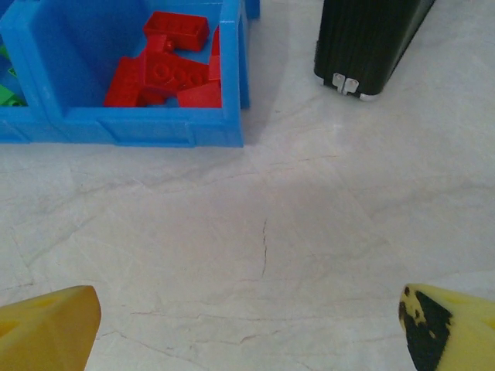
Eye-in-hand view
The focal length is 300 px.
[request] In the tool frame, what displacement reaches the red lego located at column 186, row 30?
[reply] 63 millimetres to the left, 80 millimetres up and 290 millimetres forward
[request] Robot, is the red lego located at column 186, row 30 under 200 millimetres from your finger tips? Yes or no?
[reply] No
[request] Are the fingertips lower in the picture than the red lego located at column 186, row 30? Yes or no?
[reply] Yes
